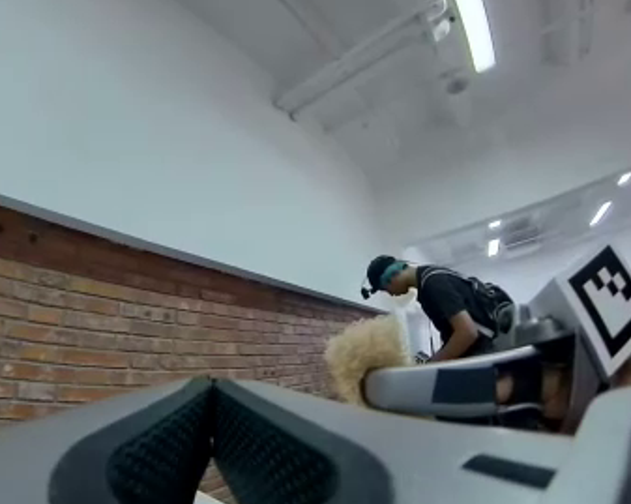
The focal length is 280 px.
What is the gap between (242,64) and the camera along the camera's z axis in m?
1.816

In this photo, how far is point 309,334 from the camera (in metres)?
1.892

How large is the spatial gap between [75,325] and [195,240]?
1.795 feet

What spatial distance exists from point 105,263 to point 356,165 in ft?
10.351

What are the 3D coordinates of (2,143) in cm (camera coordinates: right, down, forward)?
(-84.7, -31.9, 43.9)

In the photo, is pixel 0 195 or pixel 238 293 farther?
pixel 238 293

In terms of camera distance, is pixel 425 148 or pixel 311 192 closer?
pixel 311 192

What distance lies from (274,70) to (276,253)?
1.673 metres

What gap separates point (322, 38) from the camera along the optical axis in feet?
6.657

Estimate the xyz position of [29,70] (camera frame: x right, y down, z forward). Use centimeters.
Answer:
(-90.2, -64.2, 51.5)

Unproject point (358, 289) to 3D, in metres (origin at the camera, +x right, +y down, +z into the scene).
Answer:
(0.355, 0.304, 2.426)

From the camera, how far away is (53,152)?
583 mm

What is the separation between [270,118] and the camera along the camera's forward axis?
1.899m

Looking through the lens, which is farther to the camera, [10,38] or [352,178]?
[352,178]

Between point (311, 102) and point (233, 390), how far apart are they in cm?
247.7

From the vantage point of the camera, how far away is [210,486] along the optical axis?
97.1 centimetres

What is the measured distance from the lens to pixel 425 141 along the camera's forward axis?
3467 mm

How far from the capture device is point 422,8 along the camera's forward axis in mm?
1550

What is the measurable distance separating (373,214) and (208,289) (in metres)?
2.604

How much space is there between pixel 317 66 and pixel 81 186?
7.382 ft

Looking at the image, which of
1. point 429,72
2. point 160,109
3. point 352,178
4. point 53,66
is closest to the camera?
point 53,66

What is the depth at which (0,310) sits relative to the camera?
1.518ft

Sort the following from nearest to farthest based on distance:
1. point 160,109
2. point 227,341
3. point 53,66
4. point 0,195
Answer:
point 0,195 < point 53,66 < point 160,109 < point 227,341
